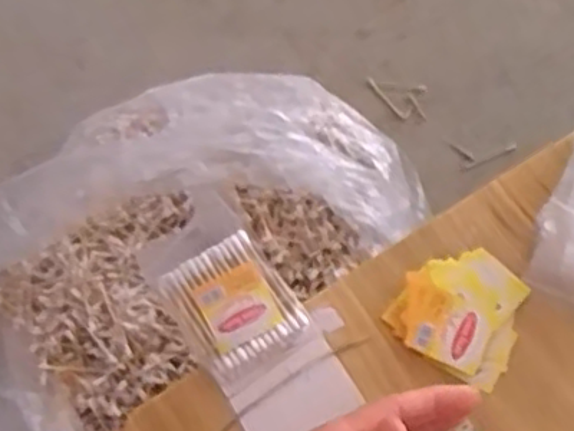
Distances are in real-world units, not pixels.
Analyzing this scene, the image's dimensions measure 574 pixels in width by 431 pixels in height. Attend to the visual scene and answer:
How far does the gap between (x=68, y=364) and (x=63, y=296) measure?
6.8 centimetres

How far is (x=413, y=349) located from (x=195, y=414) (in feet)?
0.399

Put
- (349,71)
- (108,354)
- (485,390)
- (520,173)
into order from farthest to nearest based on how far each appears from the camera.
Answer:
(349,71) → (108,354) → (520,173) → (485,390)

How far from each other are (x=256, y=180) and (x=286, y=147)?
6.6cm

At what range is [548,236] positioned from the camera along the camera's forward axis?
17.63 inches

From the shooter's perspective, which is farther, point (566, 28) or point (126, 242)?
point (566, 28)

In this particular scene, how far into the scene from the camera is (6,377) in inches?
32.79

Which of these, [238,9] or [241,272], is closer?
[241,272]

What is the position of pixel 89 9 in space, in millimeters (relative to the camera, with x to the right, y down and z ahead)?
(-255, -269, 1121)

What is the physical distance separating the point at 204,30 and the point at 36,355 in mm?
483

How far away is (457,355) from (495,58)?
2.407 feet

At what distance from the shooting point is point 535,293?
44.6 centimetres

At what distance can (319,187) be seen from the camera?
2.765ft

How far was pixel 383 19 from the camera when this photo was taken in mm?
1089

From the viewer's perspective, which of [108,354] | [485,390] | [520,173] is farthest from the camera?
[108,354]

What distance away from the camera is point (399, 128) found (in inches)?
42.12

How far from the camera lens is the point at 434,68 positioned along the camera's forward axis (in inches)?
42.72

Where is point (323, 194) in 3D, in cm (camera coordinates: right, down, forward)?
(3.8, -2.1, 84.6)

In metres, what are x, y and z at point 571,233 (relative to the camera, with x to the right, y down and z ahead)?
(0.153, 0.010, 0.432)

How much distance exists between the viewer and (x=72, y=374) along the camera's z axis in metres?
0.831

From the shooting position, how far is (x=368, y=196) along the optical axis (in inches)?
33.04

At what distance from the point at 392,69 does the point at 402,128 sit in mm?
79

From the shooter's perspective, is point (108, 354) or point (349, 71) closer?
point (108, 354)
